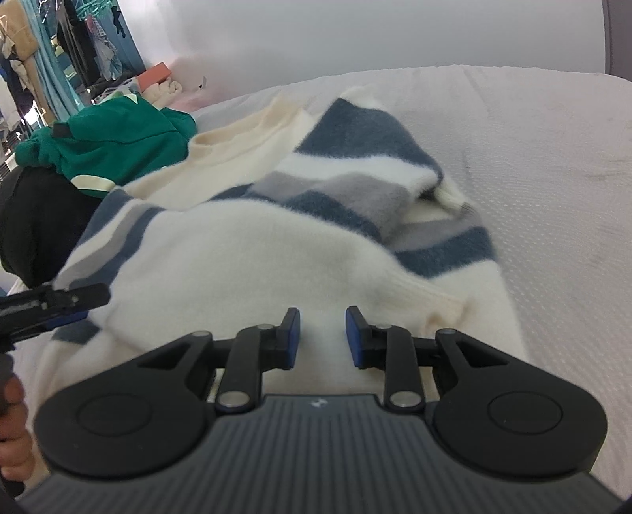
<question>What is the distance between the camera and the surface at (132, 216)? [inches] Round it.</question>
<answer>12in.</answer>
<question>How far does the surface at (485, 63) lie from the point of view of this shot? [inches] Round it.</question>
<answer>43in.</answer>
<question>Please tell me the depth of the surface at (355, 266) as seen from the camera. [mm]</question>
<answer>160mm.</answer>
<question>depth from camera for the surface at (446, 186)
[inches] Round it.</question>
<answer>8in.</answer>
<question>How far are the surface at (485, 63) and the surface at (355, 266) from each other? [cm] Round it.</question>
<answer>152cm.</answer>
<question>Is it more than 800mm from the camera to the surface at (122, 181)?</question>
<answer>Nope.</answer>
